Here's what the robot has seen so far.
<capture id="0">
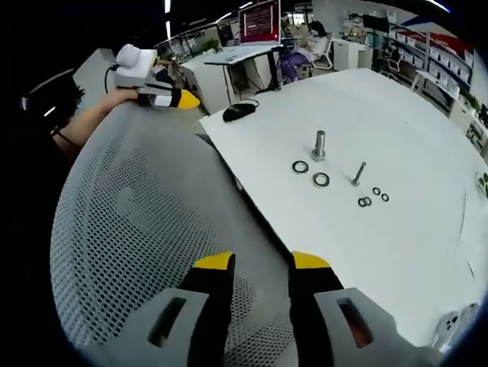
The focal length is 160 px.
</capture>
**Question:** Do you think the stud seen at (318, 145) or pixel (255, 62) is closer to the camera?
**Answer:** stud seen at (318, 145)

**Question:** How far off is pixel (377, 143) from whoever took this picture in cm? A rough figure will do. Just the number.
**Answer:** 33

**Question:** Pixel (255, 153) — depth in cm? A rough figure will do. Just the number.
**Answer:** 38

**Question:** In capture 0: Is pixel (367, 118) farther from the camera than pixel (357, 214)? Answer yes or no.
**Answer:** yes

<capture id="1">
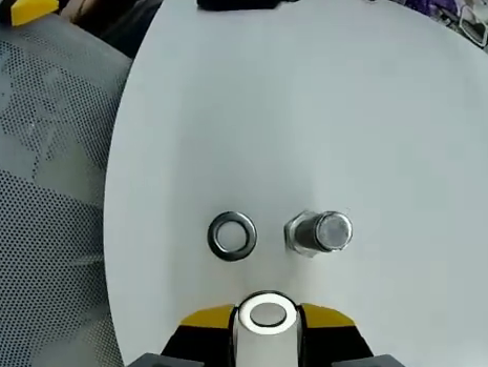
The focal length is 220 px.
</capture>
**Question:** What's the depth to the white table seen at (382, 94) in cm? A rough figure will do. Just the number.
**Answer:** 18

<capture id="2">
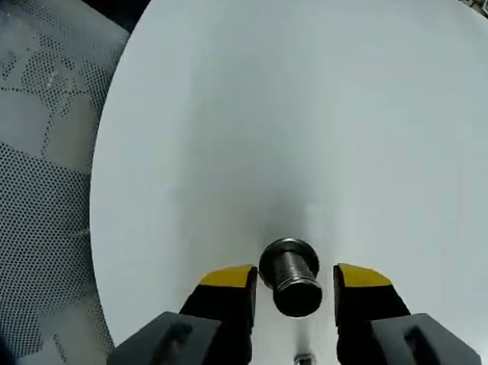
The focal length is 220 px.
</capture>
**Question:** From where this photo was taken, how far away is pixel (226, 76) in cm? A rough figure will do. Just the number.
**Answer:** 16

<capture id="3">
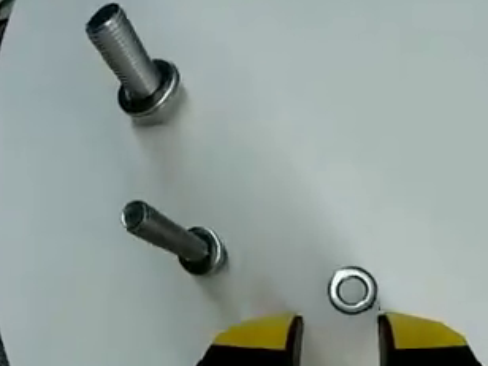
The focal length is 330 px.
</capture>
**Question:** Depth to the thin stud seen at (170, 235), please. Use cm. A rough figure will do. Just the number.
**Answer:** 10

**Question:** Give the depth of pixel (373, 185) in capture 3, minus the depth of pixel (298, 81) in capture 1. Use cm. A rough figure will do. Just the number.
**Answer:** -5

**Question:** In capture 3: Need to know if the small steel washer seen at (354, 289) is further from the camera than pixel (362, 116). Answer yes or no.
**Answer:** no

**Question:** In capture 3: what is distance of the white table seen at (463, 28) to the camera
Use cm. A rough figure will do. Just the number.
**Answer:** 16

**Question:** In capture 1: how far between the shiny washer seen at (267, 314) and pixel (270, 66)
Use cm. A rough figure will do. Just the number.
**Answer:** 22

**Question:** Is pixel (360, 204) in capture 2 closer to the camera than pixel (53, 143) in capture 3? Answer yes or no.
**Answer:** yes

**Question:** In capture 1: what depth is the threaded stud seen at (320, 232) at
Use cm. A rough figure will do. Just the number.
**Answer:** 9

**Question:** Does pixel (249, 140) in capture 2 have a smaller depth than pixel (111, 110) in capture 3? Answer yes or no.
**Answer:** yes

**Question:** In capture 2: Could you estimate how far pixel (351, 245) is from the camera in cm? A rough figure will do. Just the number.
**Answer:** 14

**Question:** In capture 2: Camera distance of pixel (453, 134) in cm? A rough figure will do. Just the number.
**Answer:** 13

